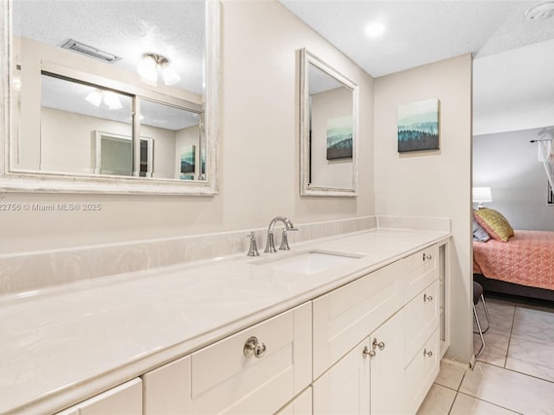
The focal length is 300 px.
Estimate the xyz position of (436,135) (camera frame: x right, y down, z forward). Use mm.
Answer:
(1148, -515, 2139)

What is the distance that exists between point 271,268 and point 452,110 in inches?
72.2

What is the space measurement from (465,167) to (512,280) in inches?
71.6

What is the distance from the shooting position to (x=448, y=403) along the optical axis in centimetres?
164

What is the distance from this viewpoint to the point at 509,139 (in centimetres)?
520

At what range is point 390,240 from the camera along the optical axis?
5.76 feet

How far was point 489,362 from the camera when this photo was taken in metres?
2.04

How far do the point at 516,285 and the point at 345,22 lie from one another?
3.19 metres

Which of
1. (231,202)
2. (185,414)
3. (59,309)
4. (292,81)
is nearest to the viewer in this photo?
(185,414)

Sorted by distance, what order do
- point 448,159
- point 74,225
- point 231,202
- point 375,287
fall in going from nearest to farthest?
point 74,225 < point 375,287 < point 231,202 < point 448,159

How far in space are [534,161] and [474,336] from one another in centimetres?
418

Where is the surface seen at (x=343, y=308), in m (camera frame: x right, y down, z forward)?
(0.21, 0.31, 0.94)

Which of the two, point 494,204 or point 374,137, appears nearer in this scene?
point 374,137

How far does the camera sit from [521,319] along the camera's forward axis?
2.78 m

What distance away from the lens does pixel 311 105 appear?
5.78 feet

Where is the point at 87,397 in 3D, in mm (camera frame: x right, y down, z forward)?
(-253, 255, 415)

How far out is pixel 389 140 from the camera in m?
2.37

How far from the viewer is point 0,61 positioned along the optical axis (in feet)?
2.54

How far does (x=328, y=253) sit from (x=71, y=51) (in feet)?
4.00

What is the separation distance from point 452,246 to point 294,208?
1.26m

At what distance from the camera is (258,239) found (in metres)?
1.40

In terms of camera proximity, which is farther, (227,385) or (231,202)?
(231,202)

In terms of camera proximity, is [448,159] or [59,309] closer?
[59,309]
